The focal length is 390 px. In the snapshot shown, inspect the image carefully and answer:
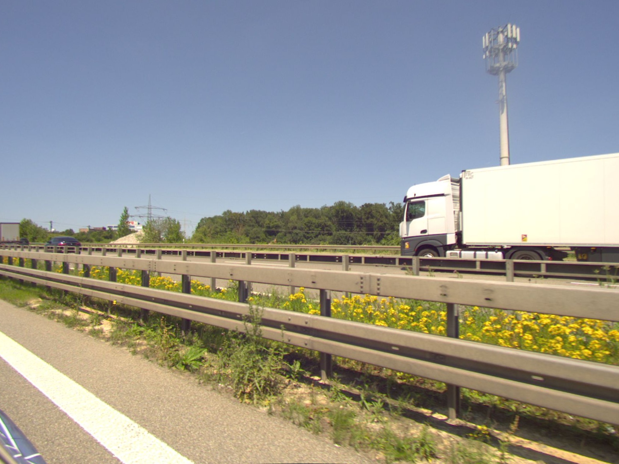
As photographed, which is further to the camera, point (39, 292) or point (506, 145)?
point (506, 145)

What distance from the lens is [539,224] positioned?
13674 millimetres

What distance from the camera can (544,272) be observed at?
16.0 ft

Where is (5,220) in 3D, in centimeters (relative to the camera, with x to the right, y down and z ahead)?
(-4661, -171, 5893)

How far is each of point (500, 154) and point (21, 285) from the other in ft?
209

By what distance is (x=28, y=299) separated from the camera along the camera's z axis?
953 centimetres

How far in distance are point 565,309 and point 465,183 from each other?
13.7m

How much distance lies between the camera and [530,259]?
5.01 metres

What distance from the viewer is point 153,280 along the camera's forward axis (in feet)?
33.0

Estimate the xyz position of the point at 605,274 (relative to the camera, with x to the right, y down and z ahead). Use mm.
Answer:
(3437, 483, 4504)

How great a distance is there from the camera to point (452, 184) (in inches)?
617

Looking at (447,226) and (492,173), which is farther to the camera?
(447,226)

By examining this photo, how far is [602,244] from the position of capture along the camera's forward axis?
1239 centimetres

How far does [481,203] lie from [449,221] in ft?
4.60

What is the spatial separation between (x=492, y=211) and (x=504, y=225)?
2.41ft

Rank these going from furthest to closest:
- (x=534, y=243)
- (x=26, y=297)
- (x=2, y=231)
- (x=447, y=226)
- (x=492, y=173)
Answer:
(x=2, y=231), (x=447, y=226), (x=492, y=173), (x=534, y=243), (x=26, y=297)

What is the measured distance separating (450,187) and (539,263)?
11243 millimetres

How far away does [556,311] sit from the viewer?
248cm

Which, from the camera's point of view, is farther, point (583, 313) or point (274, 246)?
point (274, 246)

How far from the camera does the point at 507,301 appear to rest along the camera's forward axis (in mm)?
2686

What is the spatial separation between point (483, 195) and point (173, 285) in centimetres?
1153

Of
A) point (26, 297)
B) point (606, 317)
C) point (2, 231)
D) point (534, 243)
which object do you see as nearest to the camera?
point (606, 317)

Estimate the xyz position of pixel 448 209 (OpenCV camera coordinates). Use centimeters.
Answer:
(553, -88, 1537)
